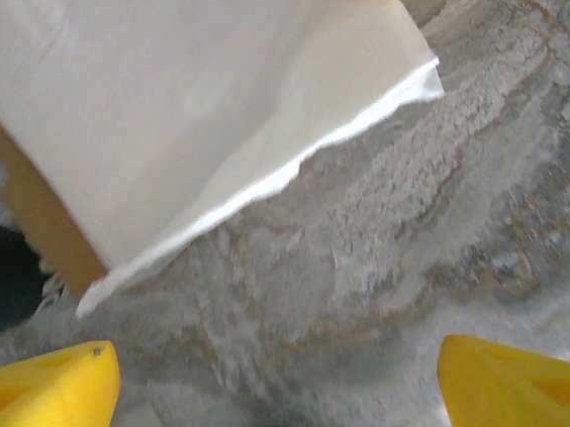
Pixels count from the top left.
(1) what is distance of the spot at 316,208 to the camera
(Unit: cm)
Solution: The spot at 316,208 sits about 21.8cm away.
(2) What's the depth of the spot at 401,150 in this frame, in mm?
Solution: It's roughly 198mm from the lens.
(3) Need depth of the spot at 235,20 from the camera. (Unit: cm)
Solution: Its depth is about 18.1cm.
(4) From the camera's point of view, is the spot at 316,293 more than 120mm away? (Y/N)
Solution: Y
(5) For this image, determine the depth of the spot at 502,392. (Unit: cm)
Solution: Looks like 7.0cm.
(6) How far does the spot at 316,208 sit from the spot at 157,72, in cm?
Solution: 11.2cm or so.
